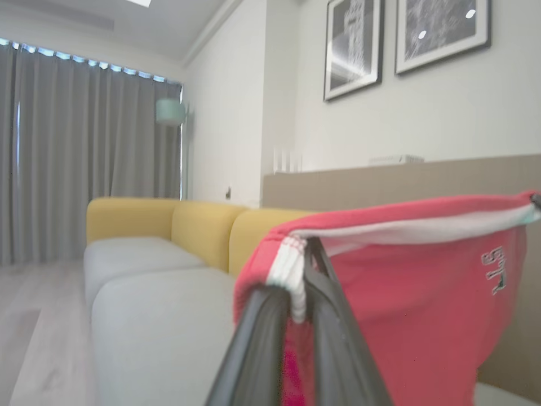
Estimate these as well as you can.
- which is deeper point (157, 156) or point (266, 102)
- Point (157, 156).
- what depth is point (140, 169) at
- 3.31 m.
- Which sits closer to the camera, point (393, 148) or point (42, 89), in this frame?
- Point (393, 148).
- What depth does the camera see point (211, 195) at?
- 2.64 m.
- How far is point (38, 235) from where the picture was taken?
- 2.79 m.
